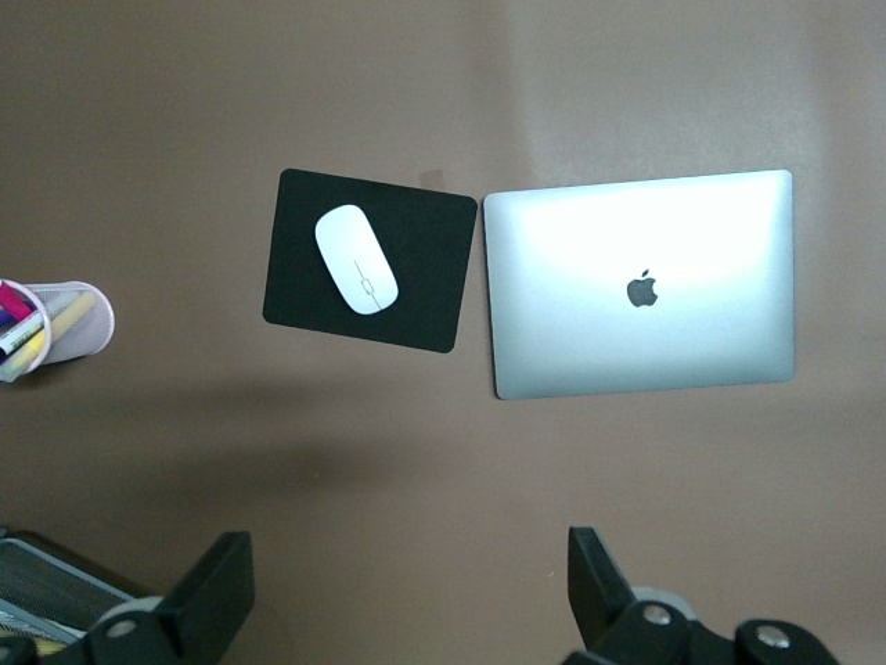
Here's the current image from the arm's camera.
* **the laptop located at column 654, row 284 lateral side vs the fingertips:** Right
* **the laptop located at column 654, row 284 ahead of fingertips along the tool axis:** 38 centimetres
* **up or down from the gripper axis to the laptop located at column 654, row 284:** Up
